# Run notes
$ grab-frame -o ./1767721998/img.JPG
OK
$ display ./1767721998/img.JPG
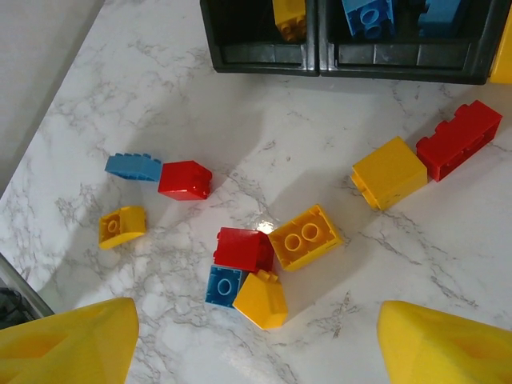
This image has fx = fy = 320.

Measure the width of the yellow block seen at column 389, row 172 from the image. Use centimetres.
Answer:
4.4 cm
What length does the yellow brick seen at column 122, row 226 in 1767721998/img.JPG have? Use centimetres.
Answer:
5.7 cm
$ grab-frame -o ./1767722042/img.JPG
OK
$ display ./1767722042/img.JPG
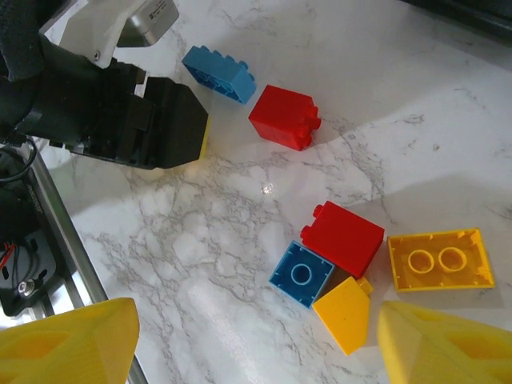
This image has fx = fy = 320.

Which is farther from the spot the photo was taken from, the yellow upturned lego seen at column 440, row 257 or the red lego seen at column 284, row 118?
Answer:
The red lego
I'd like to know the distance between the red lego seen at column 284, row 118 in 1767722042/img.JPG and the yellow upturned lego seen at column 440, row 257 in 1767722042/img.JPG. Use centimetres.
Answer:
13.3 cm
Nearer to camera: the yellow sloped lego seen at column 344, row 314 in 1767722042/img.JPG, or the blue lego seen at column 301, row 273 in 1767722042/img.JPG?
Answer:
The yellow sloped lego
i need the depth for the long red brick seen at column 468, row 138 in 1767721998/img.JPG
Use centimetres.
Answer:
19.8 cm
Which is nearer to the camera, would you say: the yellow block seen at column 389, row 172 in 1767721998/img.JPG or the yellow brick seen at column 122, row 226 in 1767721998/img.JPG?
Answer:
The yellow block
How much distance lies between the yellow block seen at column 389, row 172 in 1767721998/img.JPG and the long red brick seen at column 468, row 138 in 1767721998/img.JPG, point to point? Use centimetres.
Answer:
5.1 cm
